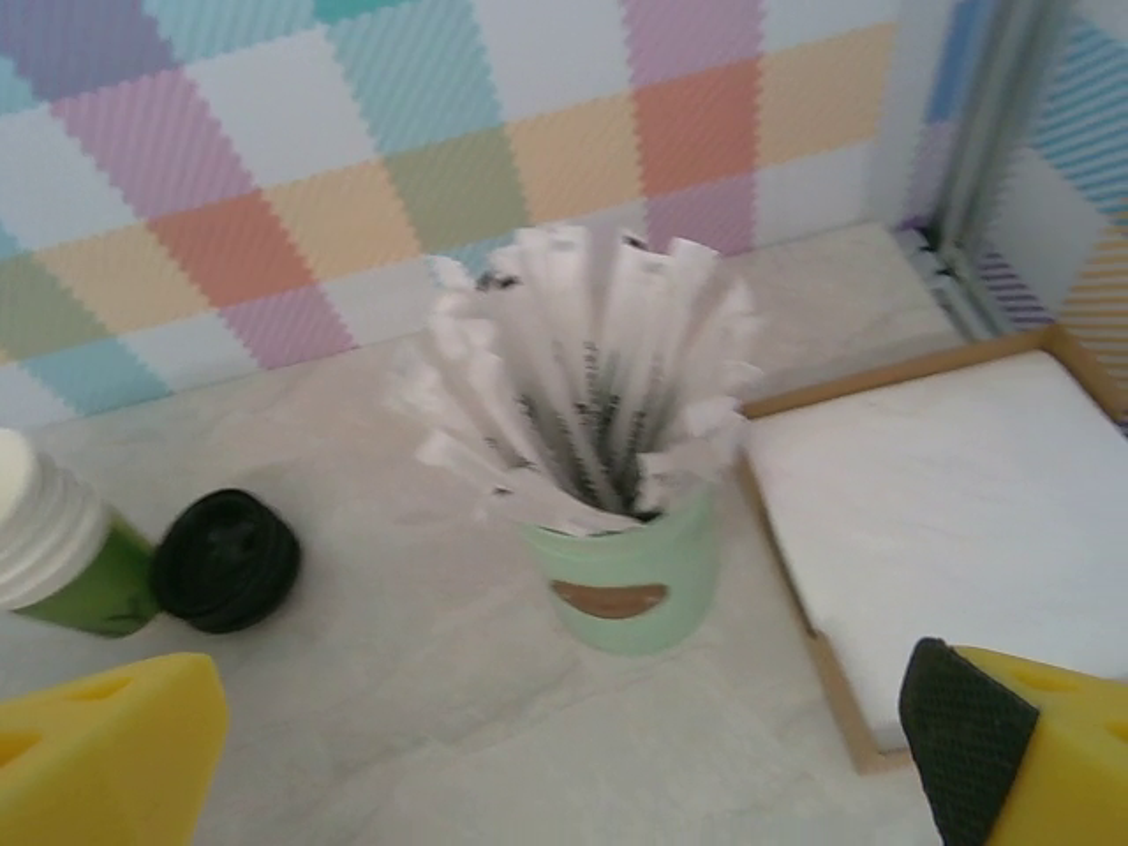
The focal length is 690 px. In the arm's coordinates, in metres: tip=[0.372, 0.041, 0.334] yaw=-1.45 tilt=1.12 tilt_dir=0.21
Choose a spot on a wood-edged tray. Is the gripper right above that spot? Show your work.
Wood-edged tray: at (802, 600)
Going straight down, the gripper lands: below the picture
Gap right in the picture ~ 0.080 m
Gap up in the picture ~ 0.120 m
Picture right, in the arm's axes = (cos(yaw), sin(yaw)) = (cos(-1.45), sin(-1.45)) = (0.121, -0.993)
Picture up, in the arm's axes = (-sin(yaw), cos(yaw)) = (0.993, 0.121)
Move = gap right * picture right + gap up * picture up = 0.080 * (0.121, -0.993) + 0.120 * (0.993, 0.121) = (0.129, -0.065) m
Goal = tip + move = (0.372, 0.041) + (0.129, -0.065) = (0.501, -0.024) m
Distance to move = sqrt(0.129**2 + (-0.065)**2) = 0.144 m
Lined up (within 0.02 m)? 0.144 >= 0.02, so no
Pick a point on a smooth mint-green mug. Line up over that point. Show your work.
Smooth mint-green mug: at (621, 573)
Going straight down, the gripper lands: below the picture
Gap right in the picture ~ -0.009 m
Gap up in the picture ~ 0.108 m
Picture right, in the arm's axes = (cos(yaw), sin(yaw)) = (cos(-1.45), sin(-1.45)) = (0.121, -0.993)
Picture up, in the arm's axes = (-sin(yaw), cos(yaw)) = (0.993, 0.121)
Move = gap right * picture right + gap up * picture up = -0.009 * (0.121, -0.993) + 0.108 * (0.993, 0.121) = (0.106, 0.022) m
Goal = tip + move = (0.372, 0.041) + (0.106, 0.022) = (0.478, 0.063) m
Distance to move = sqrt(0.106**2 + 0.022**2) = 0.108 m
Already lined up (within 0.02 m)? 0.108 >= 0.02, so no
